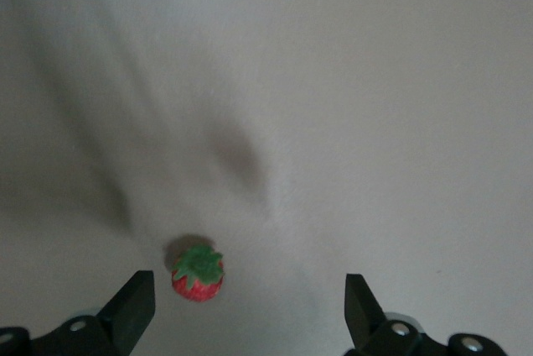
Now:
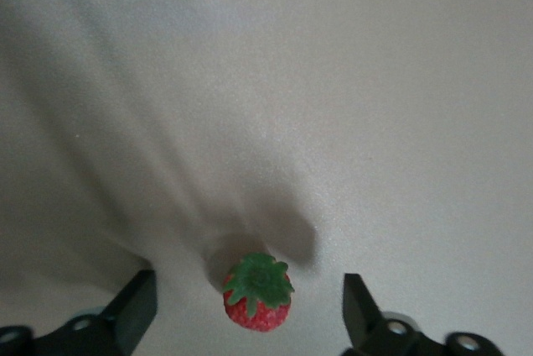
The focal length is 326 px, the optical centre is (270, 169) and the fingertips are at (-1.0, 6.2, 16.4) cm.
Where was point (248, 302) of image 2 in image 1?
[188, 279]
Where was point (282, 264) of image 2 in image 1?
[218, 254]
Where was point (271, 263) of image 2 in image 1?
[209, 253]
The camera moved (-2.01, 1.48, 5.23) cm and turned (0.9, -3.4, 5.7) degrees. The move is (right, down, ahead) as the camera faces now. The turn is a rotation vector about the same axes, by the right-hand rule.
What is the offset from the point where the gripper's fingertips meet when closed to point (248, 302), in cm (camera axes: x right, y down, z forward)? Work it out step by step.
In image 1: (188, 279)
Lens distortion: small
With the camera's turn undone = (188, 279) rotated by (-0.9, 3.4, -5.7) degrees = (219, 290)
Disparity in x = 219 - 248 = -29 px
Pixels from centre = 219 - 270 = -51 px
Depth = (focal length * move right - pixels from centre * move ahead) / disparity = (326 * (-2.01) - (-51) * 5.23) / (-29) = (-655.26 - (-266.73)) / (-29) = -388.53 / (-29) = 13.4 cm
Right of the camera = (x - centre x) * depth / focal length = (248 - 270) * 13.4 / 326 = -0.9 cm
Down from the camera = (y - centre y) * depth / focal length = (302 - 169) * 13.4 / 326 = 5.5 cm
From the fingertips = (right, down, depth) - fingertips = (-0.9, 5.5, 13.4) - (-1.0, 6.2, 16.4) = (0.1, -0.7, -3.0) cm
If I closed now, would that point be between the fingertips? maybe
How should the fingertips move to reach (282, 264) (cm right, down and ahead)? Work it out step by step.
In image 1: (218, 254)
Lens distortion: small
With the camera's turn undone = (218, 254) rotated by (-0.9, 3.4, -5.7) degrees = (246, 263)
Disparity in x = 246 - 282 = -36 px
Pixels from centre = 246 - 270 = -24 px
Depth = (focal length * move right - pixels from centre * move ahead) / disparity = (326 * (-2.01) - (-24) * 5.23) / (-36) = (-655.26 - (-125.52)) / (-36) = -529.74 / (-36) = 14.7 cm
Right of the camera = (x - centre x) * depth / focal length = (282 - 270) * 14.7 / 326 = 0.5 cm
Down from the camera = (y - centre y) * depth / focal length = (264 - 169) * 14.7 / 326 = 4.3 cm
From the fingertips = (right, down, depth) - fingertips = (0.5, 4.3, 14.7) - (-1.0, 6.2, 16.4) = (1.5, -1.9, -1.7) cm
If I closed now, would that point be between the fingertips? no
